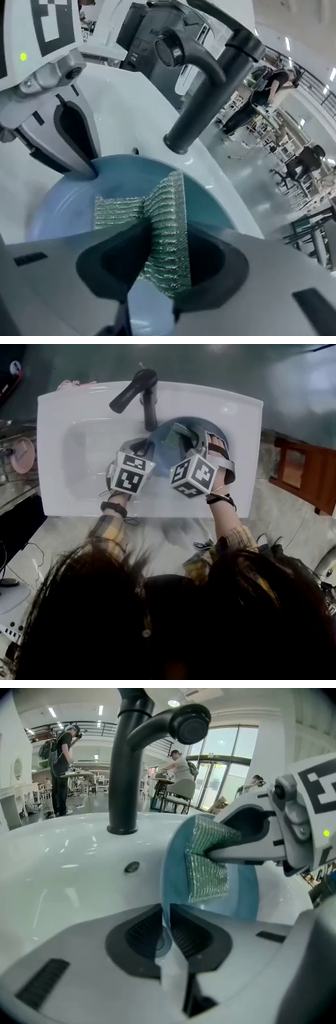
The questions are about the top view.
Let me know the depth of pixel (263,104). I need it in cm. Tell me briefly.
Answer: Around 121.6 cm.
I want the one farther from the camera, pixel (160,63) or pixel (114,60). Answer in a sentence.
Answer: Pixel (160,63) is further away.
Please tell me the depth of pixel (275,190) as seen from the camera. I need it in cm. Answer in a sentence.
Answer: That's 176.7 cm.
